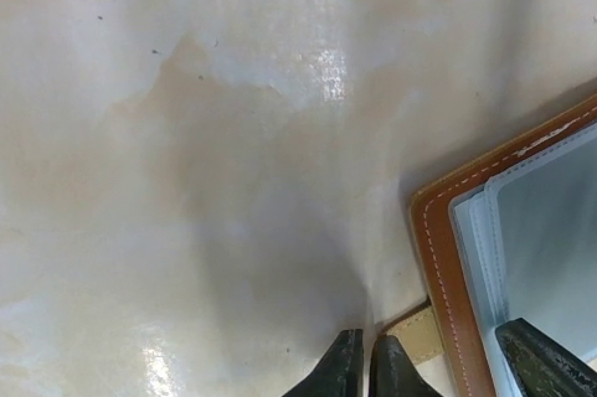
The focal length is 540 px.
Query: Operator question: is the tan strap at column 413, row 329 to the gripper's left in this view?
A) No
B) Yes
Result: A) No
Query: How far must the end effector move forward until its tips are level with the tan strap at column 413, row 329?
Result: 0.010 metres
